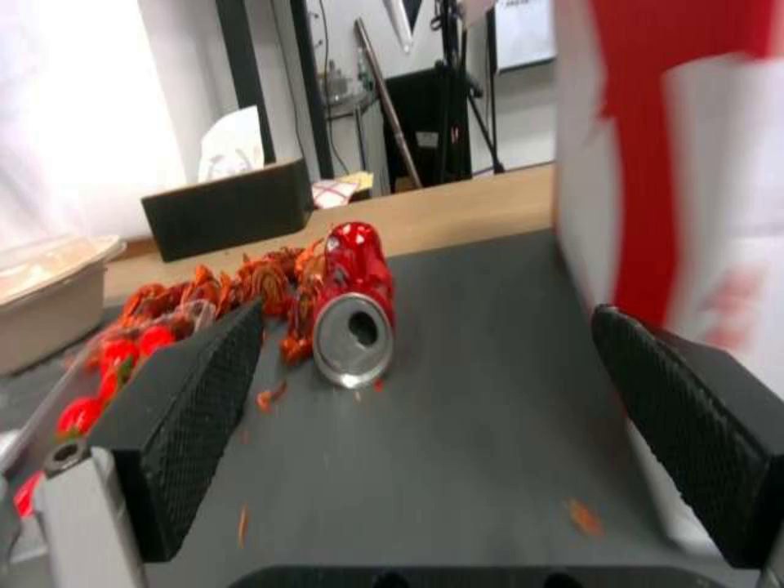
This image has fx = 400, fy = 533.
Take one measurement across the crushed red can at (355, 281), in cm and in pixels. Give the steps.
Physical size ≈ 13.3 cm
Opposite edges: (351, 387), (358, 223)
Apparent size = √((358 - 351)² + (387 - 223)²) = 164 px
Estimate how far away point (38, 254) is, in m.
0.445
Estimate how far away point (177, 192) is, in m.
0.578
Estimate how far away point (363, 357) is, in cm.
27.3
